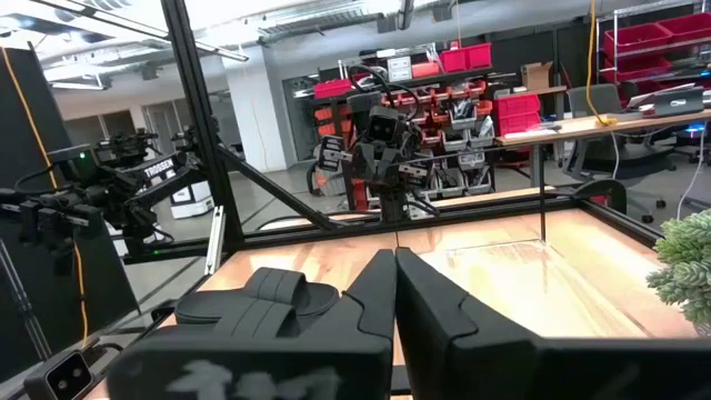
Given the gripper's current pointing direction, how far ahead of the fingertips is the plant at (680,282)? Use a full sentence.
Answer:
The axial distance from the jaws to the plant at (680,282) is 15.8 cm.
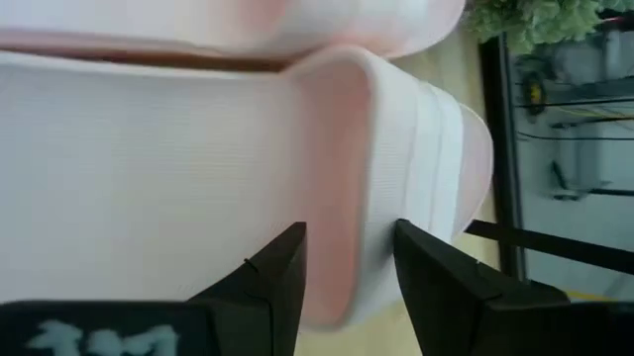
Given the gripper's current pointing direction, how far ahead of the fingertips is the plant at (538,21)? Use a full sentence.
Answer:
The axial distance from the jaws to the plant at (538,21) is 11.2 cm.
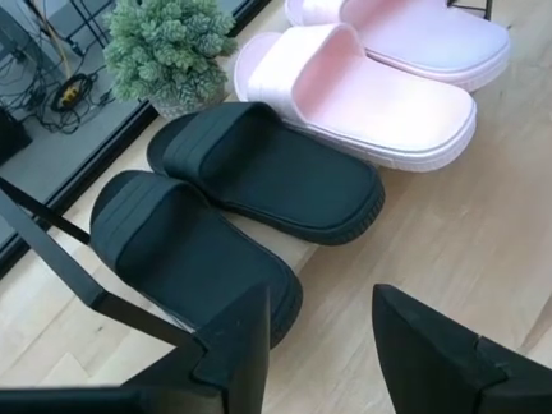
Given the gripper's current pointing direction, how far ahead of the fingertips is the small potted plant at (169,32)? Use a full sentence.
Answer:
The axial distance from the jaws to the small potted plant at (169,32) is 35.3 cm.
